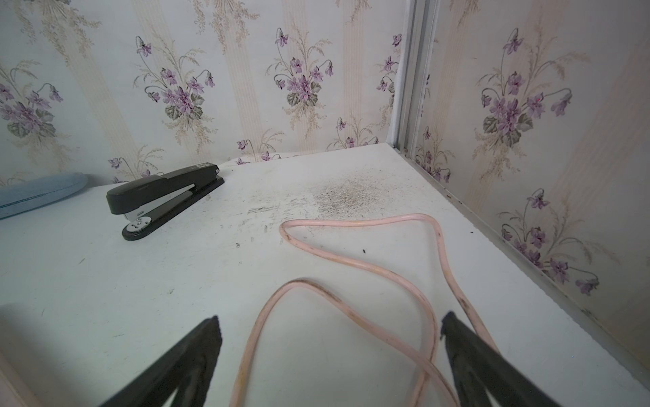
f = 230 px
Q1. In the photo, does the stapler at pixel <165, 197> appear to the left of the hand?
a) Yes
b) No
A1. a

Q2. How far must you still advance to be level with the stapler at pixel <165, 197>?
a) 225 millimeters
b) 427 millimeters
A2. a

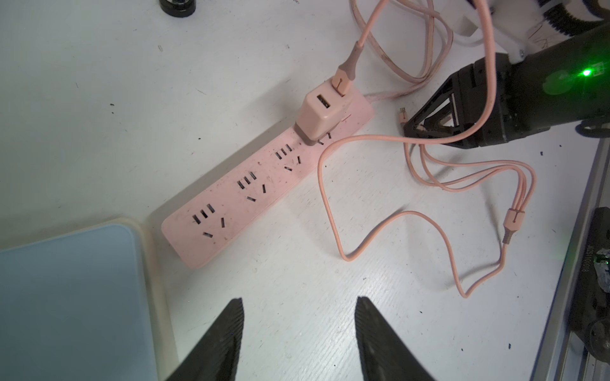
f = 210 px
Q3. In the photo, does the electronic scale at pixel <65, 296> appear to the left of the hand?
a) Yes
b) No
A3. a

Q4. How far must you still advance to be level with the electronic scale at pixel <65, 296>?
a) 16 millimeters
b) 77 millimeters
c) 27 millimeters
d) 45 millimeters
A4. c

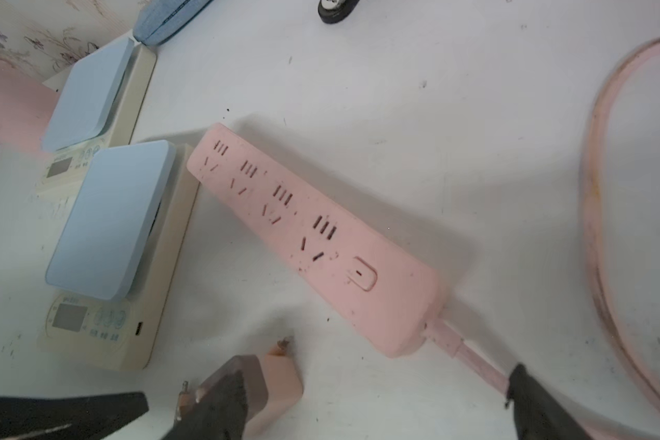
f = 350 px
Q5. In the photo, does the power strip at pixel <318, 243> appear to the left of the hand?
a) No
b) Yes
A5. b

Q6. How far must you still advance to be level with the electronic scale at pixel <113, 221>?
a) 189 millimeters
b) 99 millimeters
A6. a

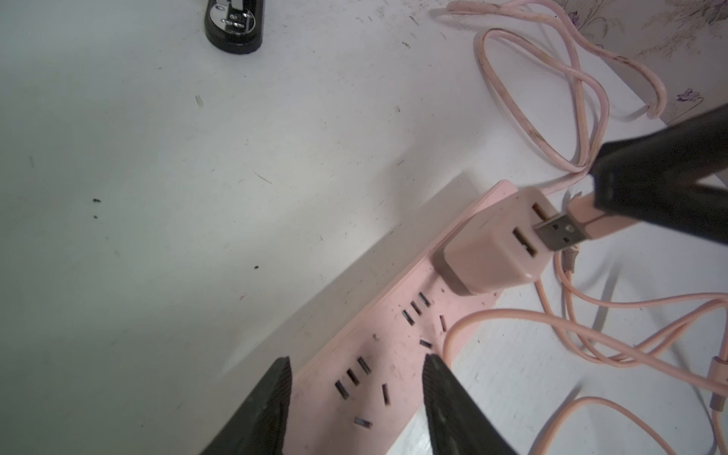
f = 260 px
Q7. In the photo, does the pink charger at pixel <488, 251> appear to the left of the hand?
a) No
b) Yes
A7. a

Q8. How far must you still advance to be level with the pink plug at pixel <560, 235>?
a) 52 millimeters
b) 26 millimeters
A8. b

